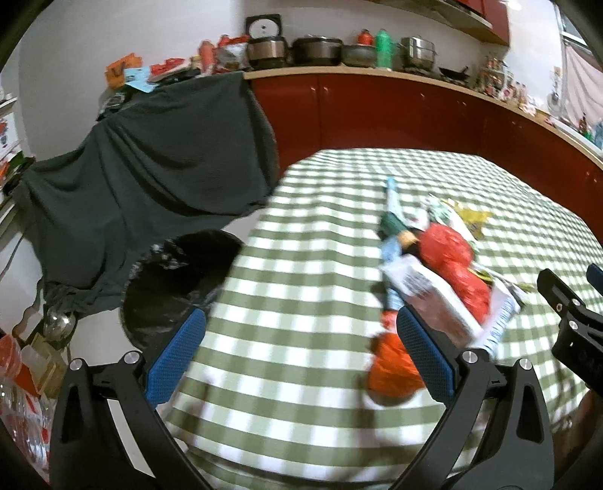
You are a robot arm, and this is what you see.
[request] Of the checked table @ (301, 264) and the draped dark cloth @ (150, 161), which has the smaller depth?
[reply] checked table
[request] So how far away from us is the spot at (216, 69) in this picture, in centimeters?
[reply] 99.7
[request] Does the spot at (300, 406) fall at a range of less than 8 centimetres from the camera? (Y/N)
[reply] N.
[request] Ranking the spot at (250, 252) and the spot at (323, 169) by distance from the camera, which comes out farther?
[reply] spot at (323, 169)
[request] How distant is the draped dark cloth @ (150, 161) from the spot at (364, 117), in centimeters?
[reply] 128.8
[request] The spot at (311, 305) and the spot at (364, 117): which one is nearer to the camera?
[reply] spot at (311, 305)
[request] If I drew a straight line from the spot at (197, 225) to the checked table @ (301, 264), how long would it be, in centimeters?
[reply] 121.8
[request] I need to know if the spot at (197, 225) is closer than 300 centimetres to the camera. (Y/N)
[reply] Y.
